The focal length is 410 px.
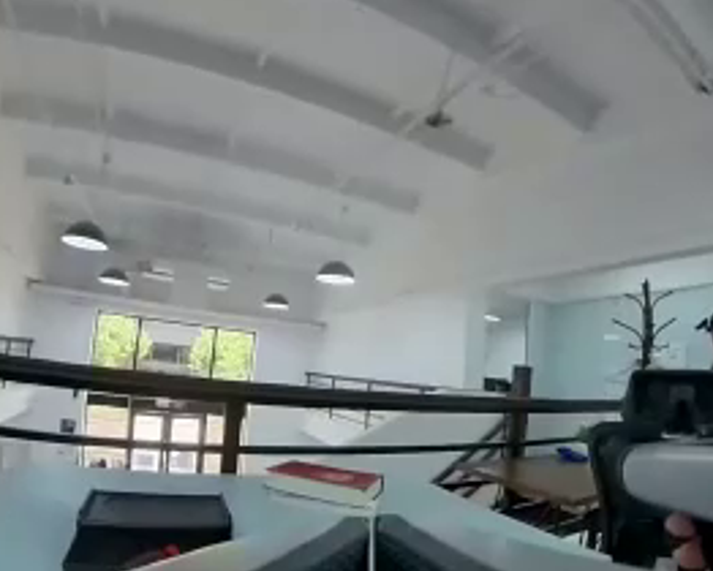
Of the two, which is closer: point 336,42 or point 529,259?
point 336,42

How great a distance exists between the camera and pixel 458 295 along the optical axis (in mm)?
5465

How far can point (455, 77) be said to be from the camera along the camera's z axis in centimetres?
365.8

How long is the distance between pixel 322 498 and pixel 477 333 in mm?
4796

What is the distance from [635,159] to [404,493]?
4.266m

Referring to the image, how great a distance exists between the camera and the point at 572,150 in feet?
14.251

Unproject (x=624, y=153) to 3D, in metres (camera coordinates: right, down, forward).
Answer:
(2.796, -1.456, 3.798)

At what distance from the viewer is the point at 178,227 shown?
6.532 metres

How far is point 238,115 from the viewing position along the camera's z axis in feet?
14.954

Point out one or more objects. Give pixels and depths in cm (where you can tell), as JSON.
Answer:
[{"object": "box", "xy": [151, 531], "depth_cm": 55.4}, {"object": "railing", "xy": [186, 382]}]

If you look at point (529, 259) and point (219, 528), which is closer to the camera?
point (219, 528)

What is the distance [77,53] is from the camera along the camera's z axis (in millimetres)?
3389

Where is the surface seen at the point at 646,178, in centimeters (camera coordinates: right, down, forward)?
(290.7, -115.5, 359.5)

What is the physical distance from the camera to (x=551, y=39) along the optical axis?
2933 mm

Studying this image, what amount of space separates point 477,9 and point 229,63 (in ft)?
7.391

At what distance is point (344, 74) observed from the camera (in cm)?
385.7

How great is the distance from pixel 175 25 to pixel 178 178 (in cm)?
268.1

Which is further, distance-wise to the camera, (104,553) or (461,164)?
(461,164)
